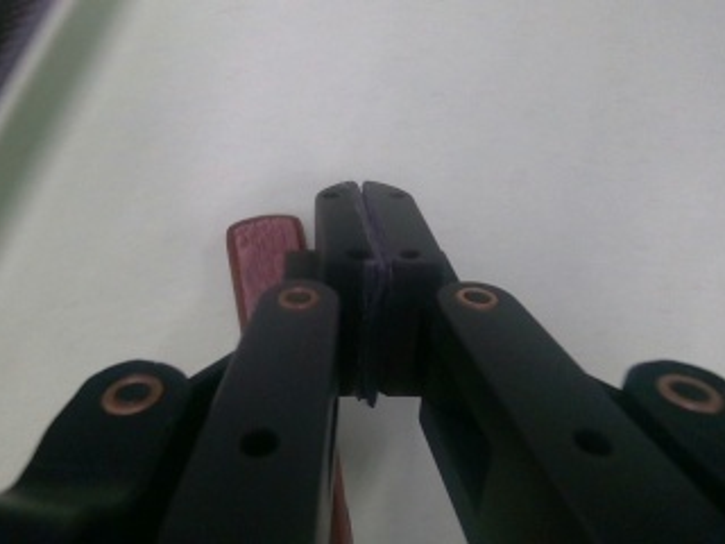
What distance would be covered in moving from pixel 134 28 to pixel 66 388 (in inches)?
3.21

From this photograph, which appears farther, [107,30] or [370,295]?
[107,30]

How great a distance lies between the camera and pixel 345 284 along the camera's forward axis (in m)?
0.082

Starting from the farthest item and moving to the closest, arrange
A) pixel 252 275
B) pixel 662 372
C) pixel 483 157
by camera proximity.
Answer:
1. pixel 483 157
2. pixel 252 275
3. pixel 662 372

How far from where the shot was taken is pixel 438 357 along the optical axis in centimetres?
8.0

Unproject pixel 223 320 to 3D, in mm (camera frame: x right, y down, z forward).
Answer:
(-30, 10, 103)

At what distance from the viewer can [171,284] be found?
0.103 m

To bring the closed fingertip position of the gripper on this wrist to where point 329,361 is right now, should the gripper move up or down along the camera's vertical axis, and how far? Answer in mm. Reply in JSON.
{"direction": "down", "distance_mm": 16}

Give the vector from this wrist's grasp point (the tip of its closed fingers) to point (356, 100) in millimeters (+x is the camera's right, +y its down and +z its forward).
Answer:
(2, -36, 8)

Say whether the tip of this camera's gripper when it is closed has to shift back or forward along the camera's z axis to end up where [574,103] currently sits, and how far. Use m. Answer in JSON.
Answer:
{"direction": "forward", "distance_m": 0.018}

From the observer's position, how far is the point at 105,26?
0.347 ft

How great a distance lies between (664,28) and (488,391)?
0.123 meters

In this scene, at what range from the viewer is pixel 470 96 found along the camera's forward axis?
121mm

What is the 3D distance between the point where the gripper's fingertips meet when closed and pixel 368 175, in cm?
1.9

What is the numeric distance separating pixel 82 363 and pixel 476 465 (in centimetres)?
8.0

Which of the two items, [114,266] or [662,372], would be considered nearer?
[662,372]

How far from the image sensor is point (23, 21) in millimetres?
103

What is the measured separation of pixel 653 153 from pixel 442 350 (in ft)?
0.290

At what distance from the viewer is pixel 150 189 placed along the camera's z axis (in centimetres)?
10.5

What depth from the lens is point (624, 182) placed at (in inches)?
4.89

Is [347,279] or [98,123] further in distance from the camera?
[98,123]

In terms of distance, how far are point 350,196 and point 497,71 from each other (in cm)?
5.3

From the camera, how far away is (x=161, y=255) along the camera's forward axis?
10.3 cm

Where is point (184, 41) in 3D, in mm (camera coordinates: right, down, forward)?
(-41, -54, 111)

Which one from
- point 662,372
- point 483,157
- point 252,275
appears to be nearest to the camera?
point 662,372

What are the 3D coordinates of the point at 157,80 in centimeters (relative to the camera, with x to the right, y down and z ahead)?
(-4.7, -4.4, 10.9)

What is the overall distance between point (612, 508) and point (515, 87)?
0.337 feet
